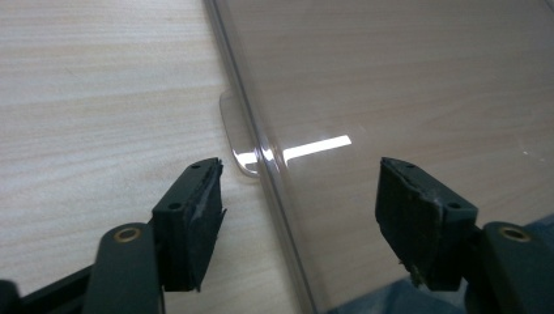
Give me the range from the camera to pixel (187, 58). 17 cm.
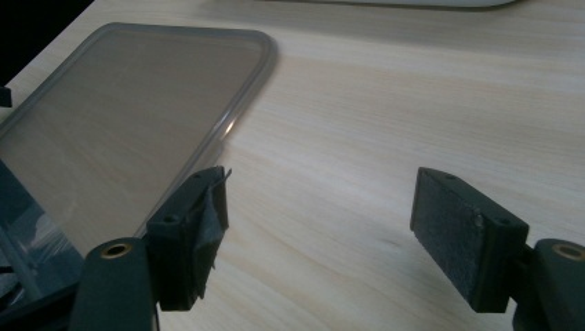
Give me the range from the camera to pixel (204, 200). 8 cm.
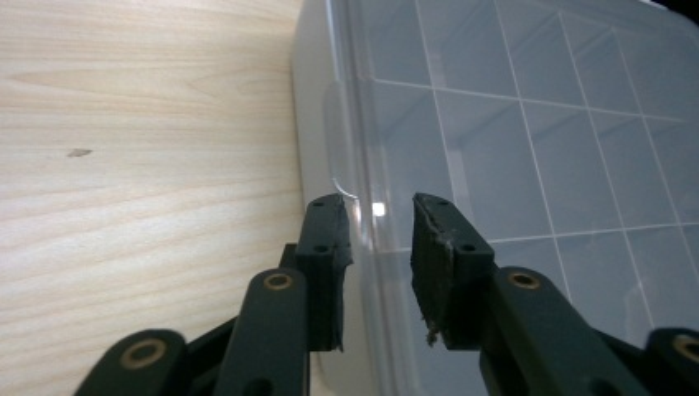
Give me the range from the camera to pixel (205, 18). 20 cm.
